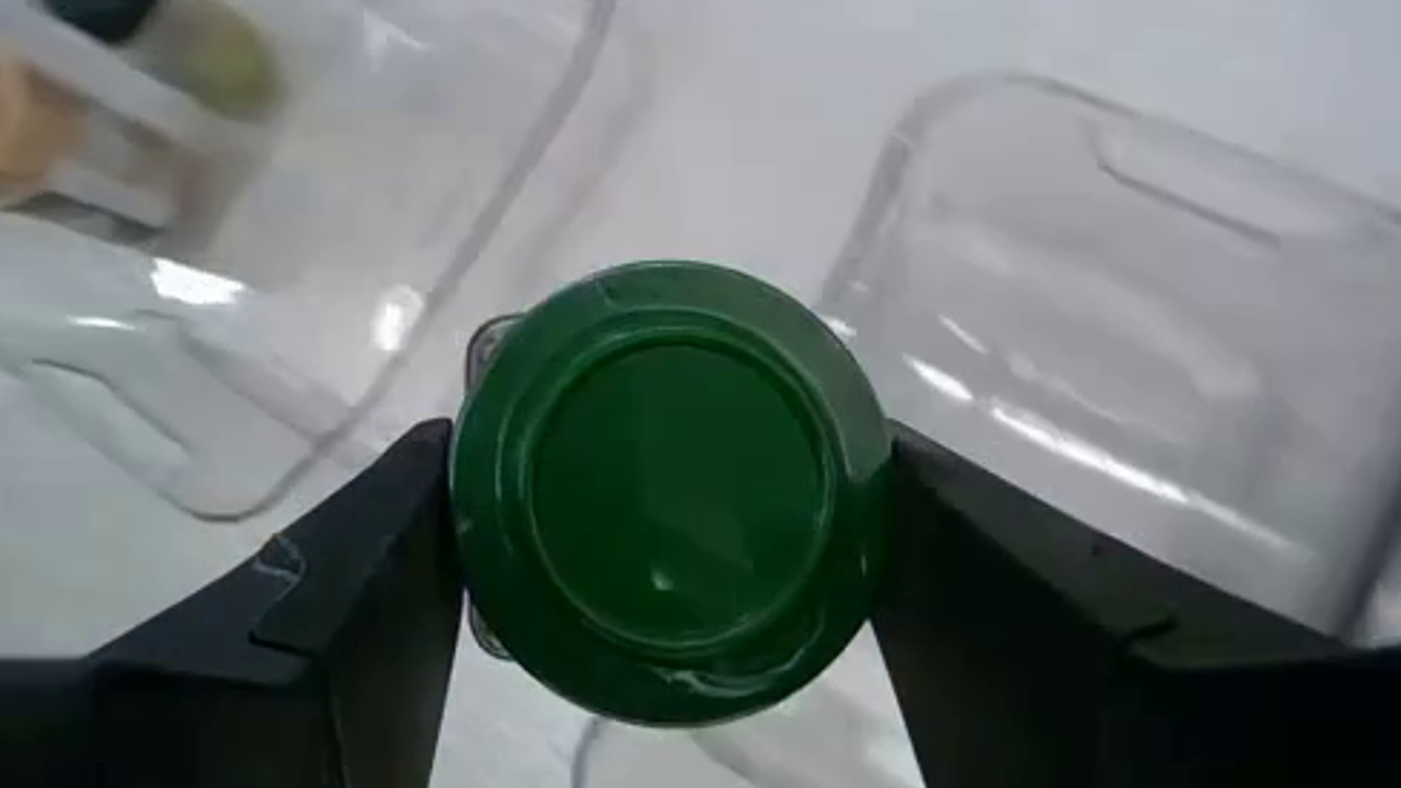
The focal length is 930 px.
Would the green-lidded jar go between two walls 1.8cm apart? (Y/N) N.
How far does the camera sit from the green-lidded jar? Roughly is fine. 9cm.
